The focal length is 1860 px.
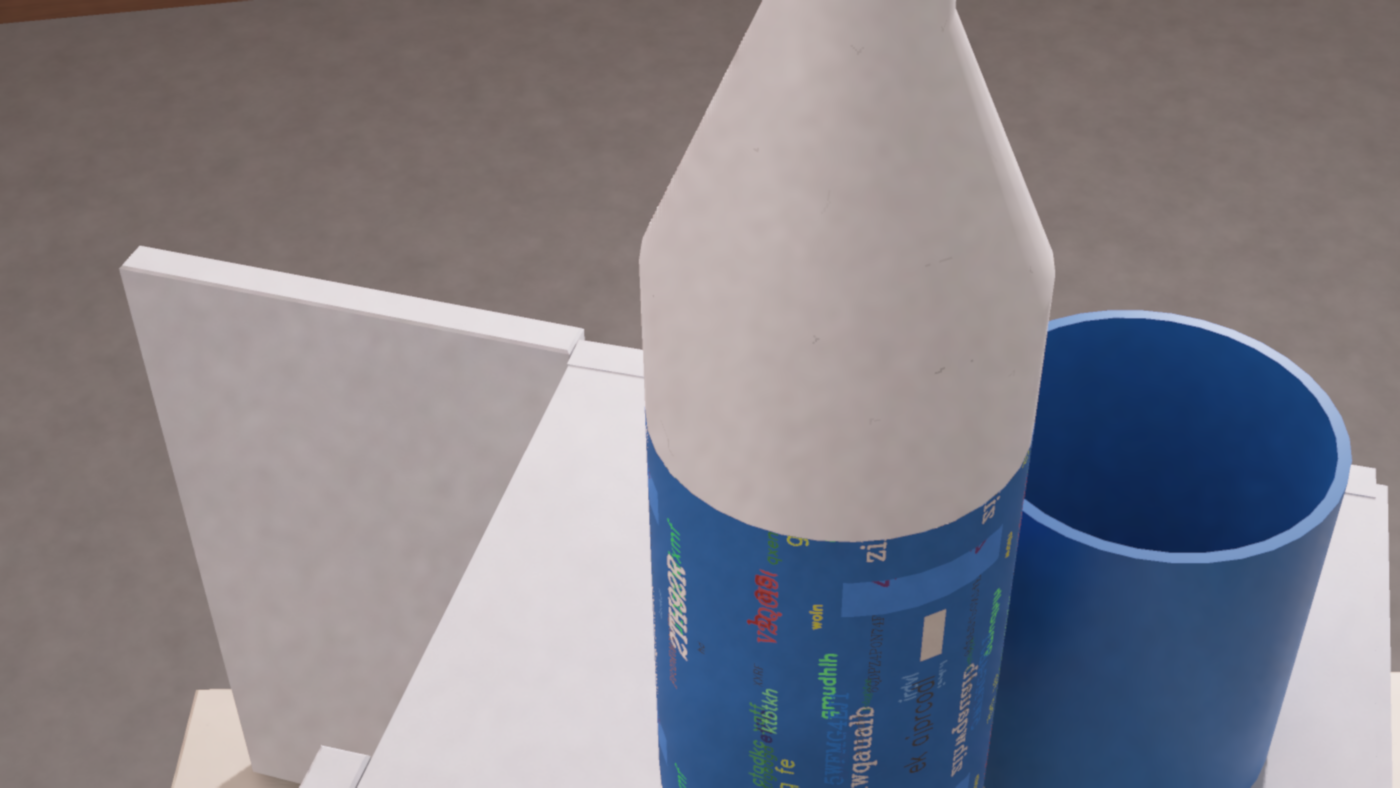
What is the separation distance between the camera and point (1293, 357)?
2.250 m

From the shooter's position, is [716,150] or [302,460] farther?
[302,460]

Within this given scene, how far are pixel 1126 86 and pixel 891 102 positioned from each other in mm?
2532

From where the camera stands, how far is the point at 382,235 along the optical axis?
8.082 ft

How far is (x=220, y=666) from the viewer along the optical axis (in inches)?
74.61

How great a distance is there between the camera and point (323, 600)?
742 mm

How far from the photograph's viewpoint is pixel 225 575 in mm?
751

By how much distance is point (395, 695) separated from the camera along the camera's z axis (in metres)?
0.769

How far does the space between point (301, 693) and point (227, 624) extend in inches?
1.75

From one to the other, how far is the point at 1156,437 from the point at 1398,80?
2.462 m

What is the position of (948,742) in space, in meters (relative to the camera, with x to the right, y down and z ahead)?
(0.052, 0.072, 0.386)

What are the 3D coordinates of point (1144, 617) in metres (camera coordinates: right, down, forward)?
(0.099, 0.050, 0.414)

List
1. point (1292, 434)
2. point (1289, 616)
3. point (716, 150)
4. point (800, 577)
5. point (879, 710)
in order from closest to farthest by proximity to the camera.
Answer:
1. point (716, 150)
2. point (800, 577)
3. point (879, 710)
4. point (1289, 616)
5. point (1292, 434)

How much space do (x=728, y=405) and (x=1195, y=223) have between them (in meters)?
2.247

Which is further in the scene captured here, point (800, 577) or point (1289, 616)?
point (1289, 616)

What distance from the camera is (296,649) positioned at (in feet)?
2.523

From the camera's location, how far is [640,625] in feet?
1.716

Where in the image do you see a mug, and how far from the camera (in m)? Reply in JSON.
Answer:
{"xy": [1156, 624], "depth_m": 0.415}
